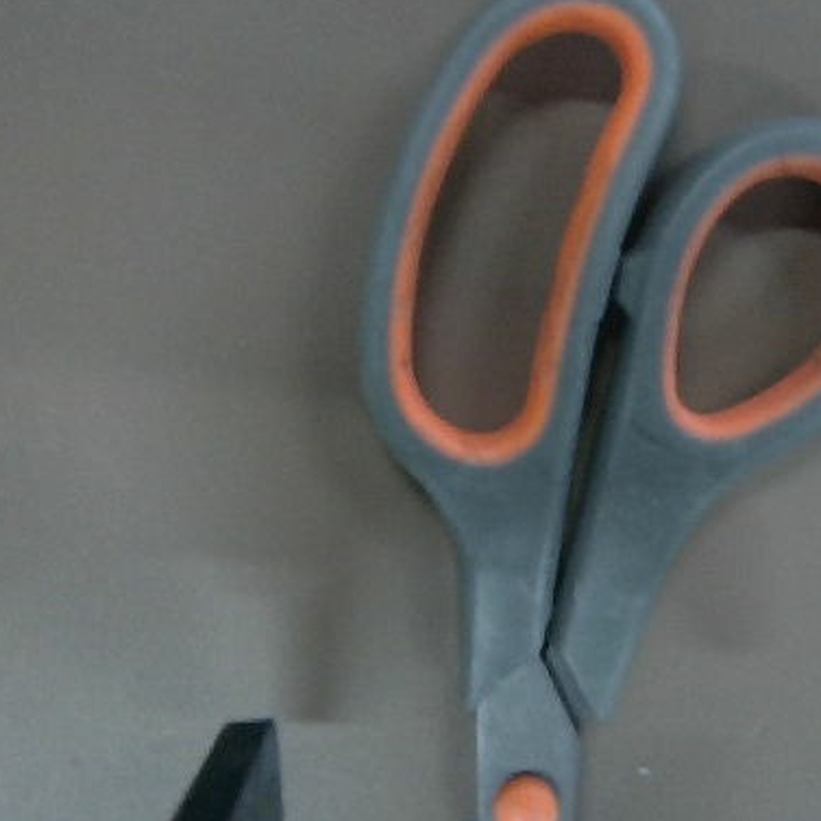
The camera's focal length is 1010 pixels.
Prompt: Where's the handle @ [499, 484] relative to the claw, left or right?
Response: left

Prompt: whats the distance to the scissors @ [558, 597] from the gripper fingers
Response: about 2.5 cm

